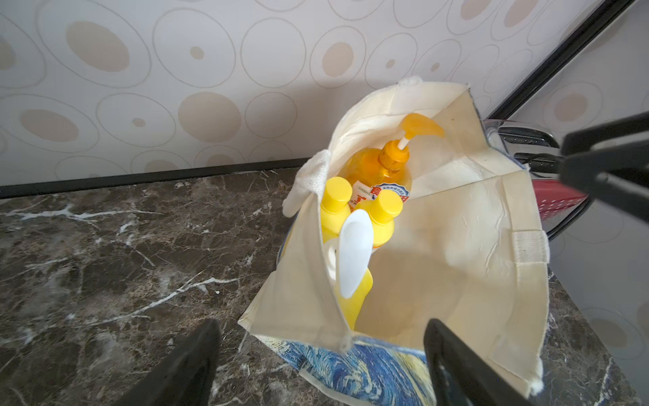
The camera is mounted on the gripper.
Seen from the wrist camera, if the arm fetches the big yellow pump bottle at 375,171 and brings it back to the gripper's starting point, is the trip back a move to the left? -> Yes
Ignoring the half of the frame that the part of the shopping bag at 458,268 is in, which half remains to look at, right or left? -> Left
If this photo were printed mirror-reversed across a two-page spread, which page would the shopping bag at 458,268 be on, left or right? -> Left
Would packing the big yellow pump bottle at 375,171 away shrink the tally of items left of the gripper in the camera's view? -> No
